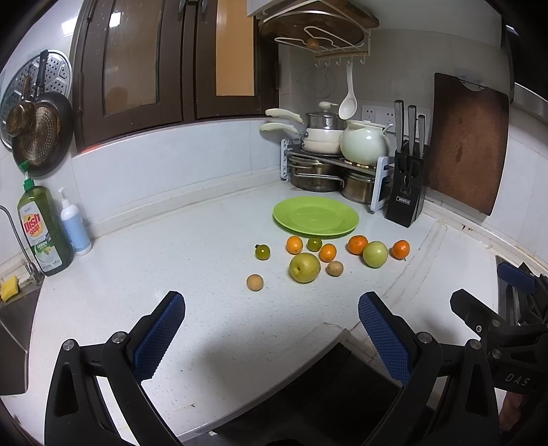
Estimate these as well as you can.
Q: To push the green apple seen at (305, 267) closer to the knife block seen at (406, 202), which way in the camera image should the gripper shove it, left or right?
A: Right.
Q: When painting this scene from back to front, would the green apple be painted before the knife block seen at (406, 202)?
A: No.
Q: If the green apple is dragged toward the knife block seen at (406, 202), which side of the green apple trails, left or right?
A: Left.
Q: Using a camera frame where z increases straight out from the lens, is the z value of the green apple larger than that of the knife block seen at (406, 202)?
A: No.
